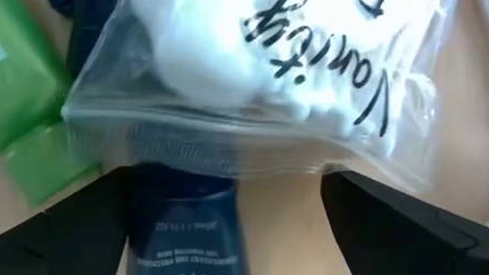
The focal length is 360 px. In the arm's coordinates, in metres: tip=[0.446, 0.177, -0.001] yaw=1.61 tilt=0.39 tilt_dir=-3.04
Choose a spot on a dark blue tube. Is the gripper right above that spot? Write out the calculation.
Dark blue tube: pixel (182, 252)
Going straight down, the gripper lands at: (236, 185)
Offset right in the picture ≈ -0.015 m
Offset up in the picture ≈ -0.013 m
Picture right, in the arm's axes = (cos(yaw), sin(yaw)) = (cos(1.61), sin(1.61)) = (-0.039, 0.999)
Picture up, in the arm's axes = (-sin(yaw), cos(yaw)) = (-0.999, -0.039)
Move = offset right * picture right + offset up * picture up = -0.015 * (-0.039, 0.999) + (-0.013) * (-0.999, -0.039) = (0.014, -0.014) m
New position = tip + move = (0.446, 0.177) + (0.014, -0.014) = (0.460, 0.163) m
Distance to move = sqrt(0.014^2 + (-0.014)^2) = 0.01980 m
Lined up (within 0.02 m)? 0.01980 < 0.02, so yes
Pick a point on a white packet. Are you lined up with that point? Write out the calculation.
White packet: pixel (291, 50)
Going straight down, the gripper lands at: (236, 185)
Offset right in the picture ≈ 0.009 m
Offset up in the picture ≈ 0.033 m
Picture right, in the arm's axes = (cos(yaw), sin(yaw)) = (cos(1.61), sin(1.61)) = (-0.039, 0.999)
Picture up, in the arm's axes = (-sin(yaw), cos(yaw)) = (-0.999, -0.039)
Move = offset right * picture right + offset up * picture up = 0.009 * (-0.039, 0.999) + 0.033 * (-0.999, -0.039) = (-0.033, 0.008) m
New position = tip + move = (0.446, 0.177) + (-0.033, 0.008) = (0.413, 0.185) m
Distance to move = sqrt((-0.033)^2 + 0.008^2) = 0.034 m
Lined up (within 0.02 m)? 0.034 >= 0.02, so no
